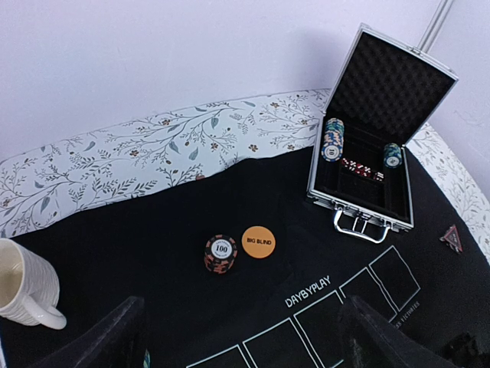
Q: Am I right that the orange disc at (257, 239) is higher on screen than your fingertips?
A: Yes
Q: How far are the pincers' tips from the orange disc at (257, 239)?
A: 28 cm
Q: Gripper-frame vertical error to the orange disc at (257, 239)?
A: Down by 15 cm
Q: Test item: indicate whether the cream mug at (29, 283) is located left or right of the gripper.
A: Left
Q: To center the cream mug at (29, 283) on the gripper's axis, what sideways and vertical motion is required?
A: Left by 24 cm, down by 11 cm
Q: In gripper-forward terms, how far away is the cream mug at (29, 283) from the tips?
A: 8 cm
